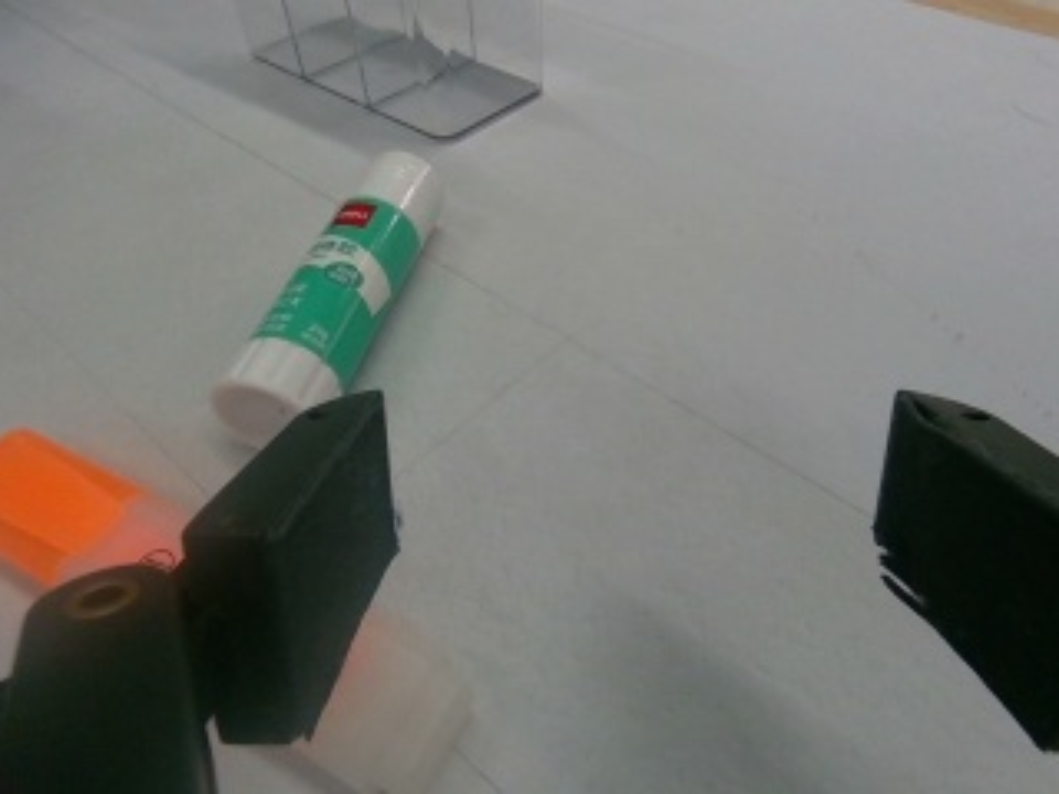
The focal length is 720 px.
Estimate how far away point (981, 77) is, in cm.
30.5
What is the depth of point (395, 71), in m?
0.263
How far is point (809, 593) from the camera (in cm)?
14.8
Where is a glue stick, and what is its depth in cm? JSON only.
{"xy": [292, 372], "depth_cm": 15.6}
